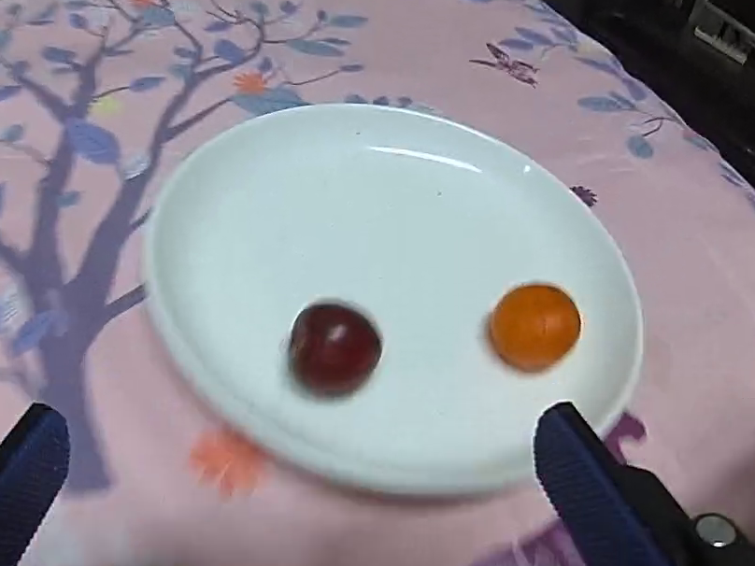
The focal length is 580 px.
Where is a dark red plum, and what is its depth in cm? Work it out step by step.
Position in the image: (335, 346)
Opposite edges: (314, 395), (351, 308)
Size in the image = sqrt((351 - 314)^2 + (395 - 308)^2) = 95 px
Physical size ≈ 3.9 cm
Distance from the camera = focal length * physical size / size in the image = 580 * 3.9 / 95 = 23.8 cm
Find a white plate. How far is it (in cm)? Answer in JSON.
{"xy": [402, 196], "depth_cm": 34.8}
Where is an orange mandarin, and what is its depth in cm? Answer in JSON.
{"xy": [535, 326], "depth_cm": 24.7}
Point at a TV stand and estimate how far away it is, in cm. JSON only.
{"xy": [676, 54], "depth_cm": 93.3}
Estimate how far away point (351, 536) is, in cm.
20.6
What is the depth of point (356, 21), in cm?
52.9
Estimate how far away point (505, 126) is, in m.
0.43
